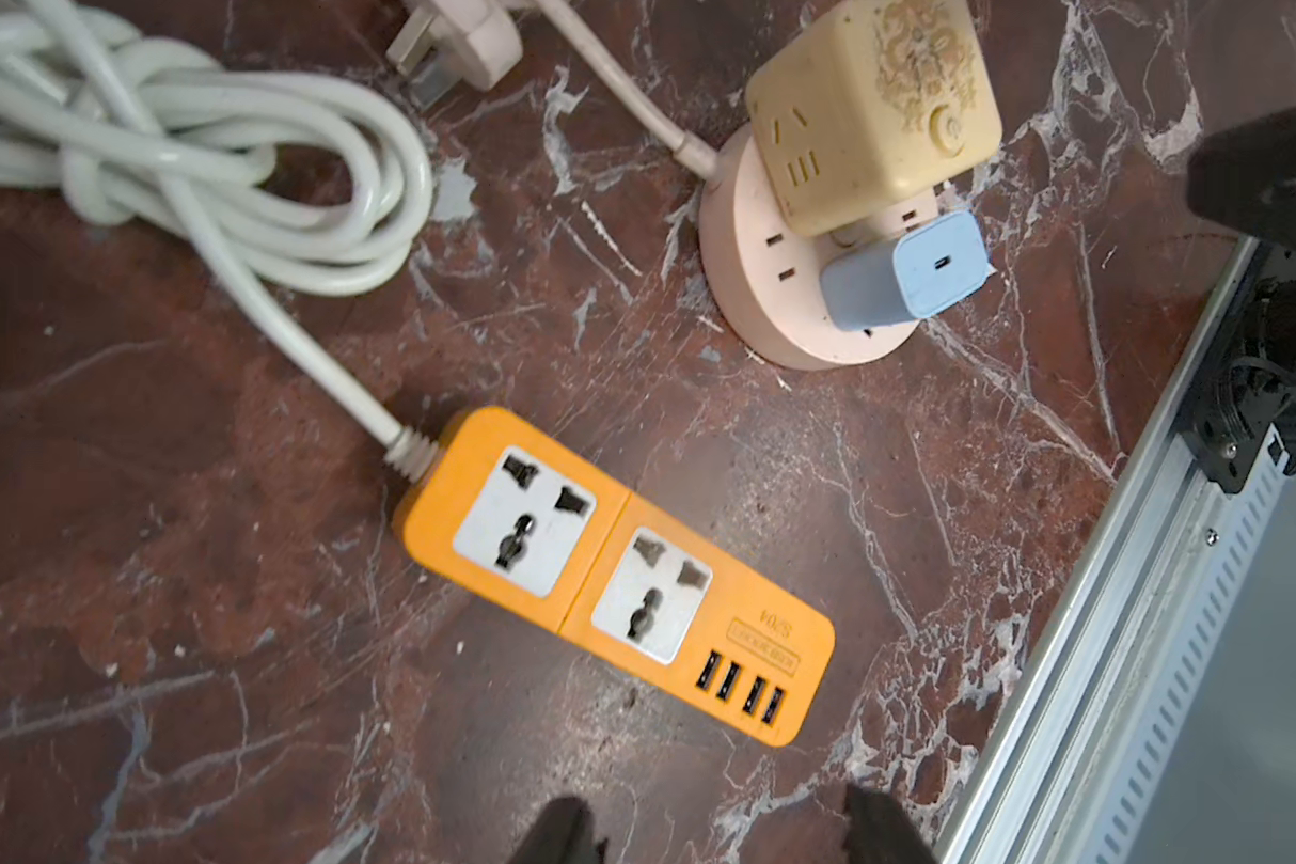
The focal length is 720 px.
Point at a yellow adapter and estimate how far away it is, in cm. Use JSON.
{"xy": [516, 516], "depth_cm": 22.0}
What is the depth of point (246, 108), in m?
0.18
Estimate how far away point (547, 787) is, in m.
0.26
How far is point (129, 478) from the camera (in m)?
0.20
